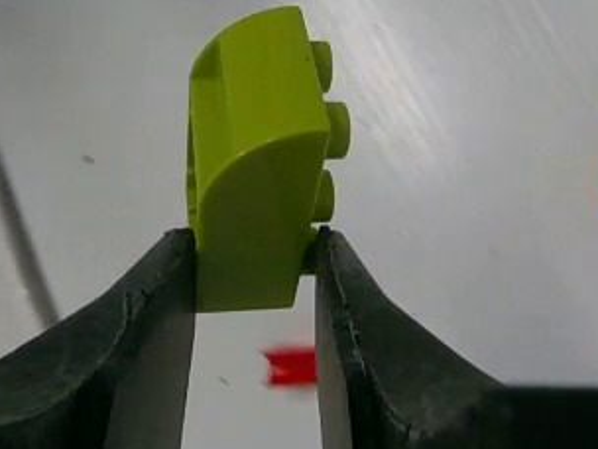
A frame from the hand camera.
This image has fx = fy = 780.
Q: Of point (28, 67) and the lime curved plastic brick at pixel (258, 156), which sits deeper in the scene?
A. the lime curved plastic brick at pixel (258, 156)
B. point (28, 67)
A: B. point (28, 67)
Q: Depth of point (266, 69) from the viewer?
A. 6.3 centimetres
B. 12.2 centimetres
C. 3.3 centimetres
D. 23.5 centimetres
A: B. 12.2 centimetres
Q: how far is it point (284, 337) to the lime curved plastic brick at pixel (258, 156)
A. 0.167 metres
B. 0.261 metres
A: B. 0.261 metres
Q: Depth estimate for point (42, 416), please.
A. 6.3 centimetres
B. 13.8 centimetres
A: A. 6.3 centimetres
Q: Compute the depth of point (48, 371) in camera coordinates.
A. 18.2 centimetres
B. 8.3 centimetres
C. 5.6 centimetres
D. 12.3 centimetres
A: B. 8.3 centimetres
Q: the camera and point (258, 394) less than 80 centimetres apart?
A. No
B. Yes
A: B. Yes
